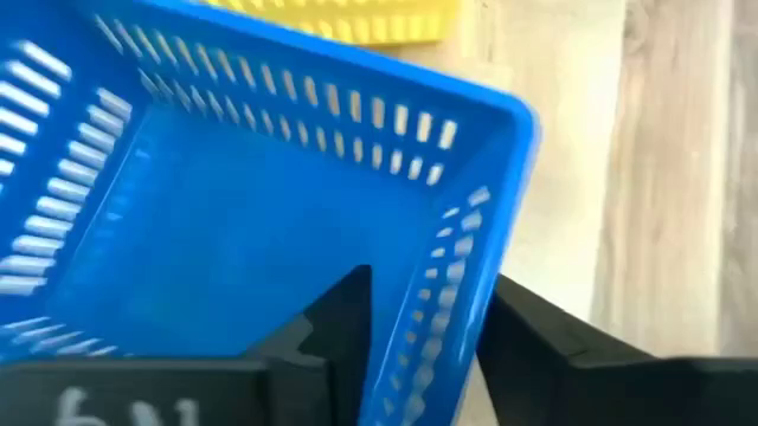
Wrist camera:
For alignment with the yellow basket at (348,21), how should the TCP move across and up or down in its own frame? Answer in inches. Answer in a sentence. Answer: To line the gripper up with the yellow basket at (348,21) in its own frame, it should move 1.0 inches to the left and 3.0 inches up.
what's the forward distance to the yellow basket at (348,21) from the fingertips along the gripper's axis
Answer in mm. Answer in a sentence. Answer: The approach-axis offset between the TCP and the yellow basket at (348,21) is 86 millimeters.
